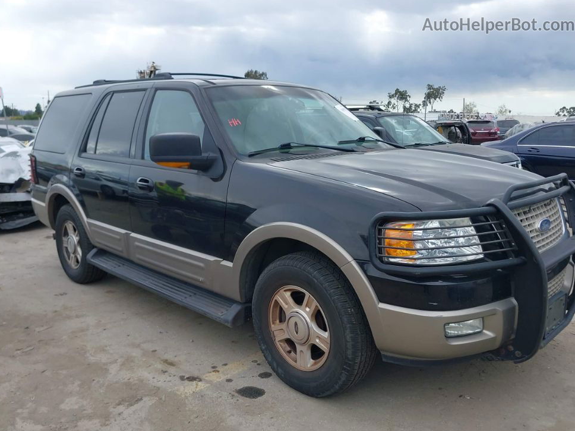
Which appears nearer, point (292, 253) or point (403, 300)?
point (403, 300)

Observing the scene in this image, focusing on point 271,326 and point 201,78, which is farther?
point 201,78

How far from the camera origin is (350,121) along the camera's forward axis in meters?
4.63

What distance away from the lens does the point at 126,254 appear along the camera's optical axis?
4626 millimetres

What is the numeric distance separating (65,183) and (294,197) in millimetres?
3087

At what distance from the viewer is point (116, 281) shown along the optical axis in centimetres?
574

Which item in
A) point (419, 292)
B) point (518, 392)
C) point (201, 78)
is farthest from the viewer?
point (201, 78)

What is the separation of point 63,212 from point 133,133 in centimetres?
156

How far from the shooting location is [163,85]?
4400 millimetres

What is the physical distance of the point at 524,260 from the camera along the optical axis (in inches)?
108

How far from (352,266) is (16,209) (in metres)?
7.17

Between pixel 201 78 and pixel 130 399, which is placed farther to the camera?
pixel 201 78

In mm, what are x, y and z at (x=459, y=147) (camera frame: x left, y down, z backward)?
(-2590, -1024, -8362)

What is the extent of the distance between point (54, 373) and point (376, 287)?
2.31 meters

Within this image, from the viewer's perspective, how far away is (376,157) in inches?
148

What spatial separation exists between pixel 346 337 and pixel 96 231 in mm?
2934

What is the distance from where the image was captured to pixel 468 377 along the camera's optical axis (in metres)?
3.51

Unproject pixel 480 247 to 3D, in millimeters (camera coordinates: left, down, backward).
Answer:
(-959, 158, -2748)

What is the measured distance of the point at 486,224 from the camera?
2745 mm

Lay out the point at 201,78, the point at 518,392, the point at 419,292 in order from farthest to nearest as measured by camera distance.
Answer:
the point at 201,78
the point at 518,392
the point at 419,292

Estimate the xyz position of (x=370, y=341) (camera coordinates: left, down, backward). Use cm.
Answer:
(-45, 68, -299)

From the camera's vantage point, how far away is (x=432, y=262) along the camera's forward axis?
271 centimetres

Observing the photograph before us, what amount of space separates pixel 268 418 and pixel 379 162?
1.70 metres
